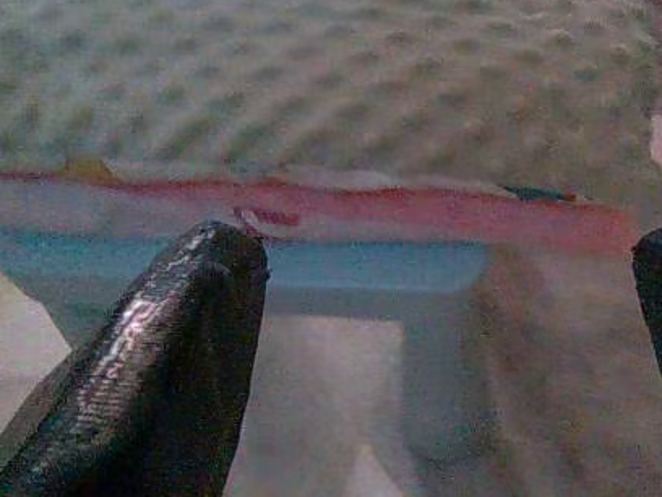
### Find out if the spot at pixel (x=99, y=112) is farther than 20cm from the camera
yes

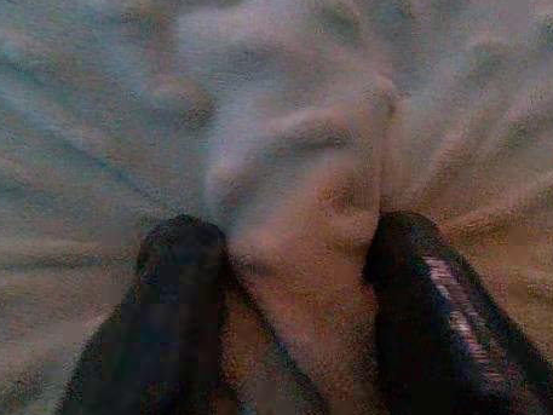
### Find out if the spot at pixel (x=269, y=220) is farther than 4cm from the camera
yes

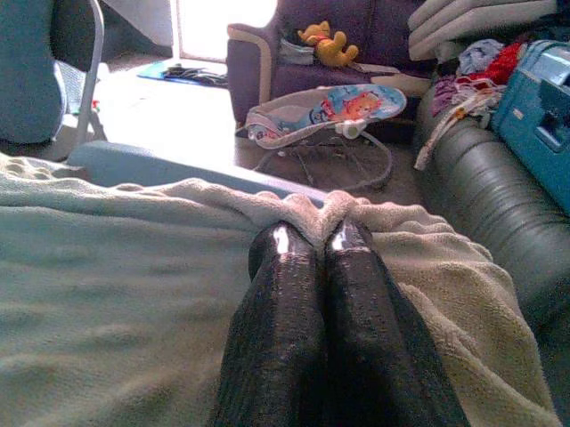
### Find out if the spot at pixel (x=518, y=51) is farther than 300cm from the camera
no

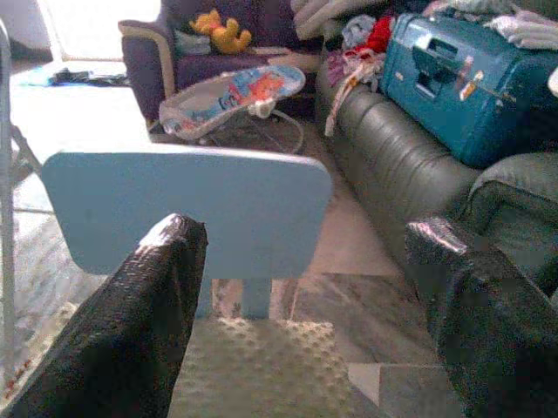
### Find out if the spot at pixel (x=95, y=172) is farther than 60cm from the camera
no

